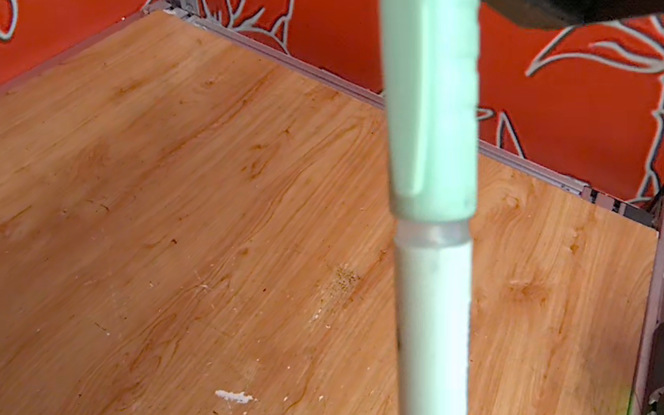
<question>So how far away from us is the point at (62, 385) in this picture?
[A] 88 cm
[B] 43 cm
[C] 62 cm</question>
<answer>[B] 43 cm</answer>
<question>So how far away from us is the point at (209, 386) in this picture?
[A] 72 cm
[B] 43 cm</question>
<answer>[B] 43 cm</answer>
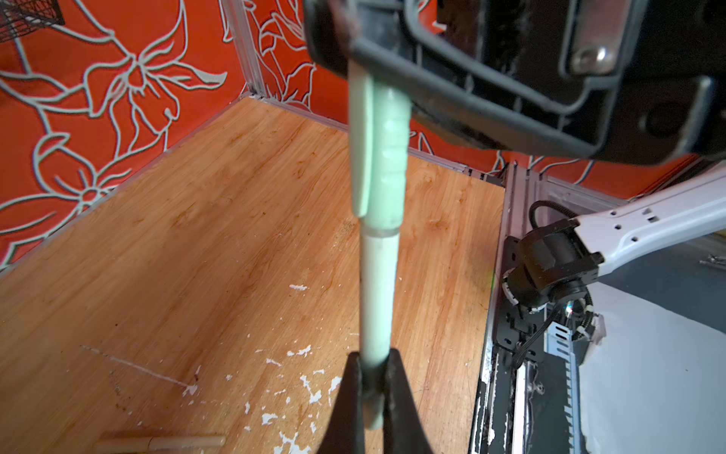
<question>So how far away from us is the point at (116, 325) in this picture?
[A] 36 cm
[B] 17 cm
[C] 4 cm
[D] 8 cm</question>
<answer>[A] 36 cm</answer>
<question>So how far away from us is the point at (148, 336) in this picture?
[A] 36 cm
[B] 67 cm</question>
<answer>[A] 36 cm</answer>
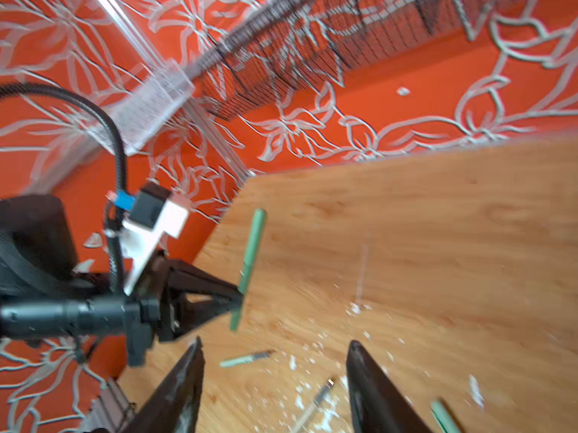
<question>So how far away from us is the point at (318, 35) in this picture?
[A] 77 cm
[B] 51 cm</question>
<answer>[B] 51 cm</answer>
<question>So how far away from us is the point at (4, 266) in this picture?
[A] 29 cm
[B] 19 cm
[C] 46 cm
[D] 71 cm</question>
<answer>[B] 19 cm</answer>
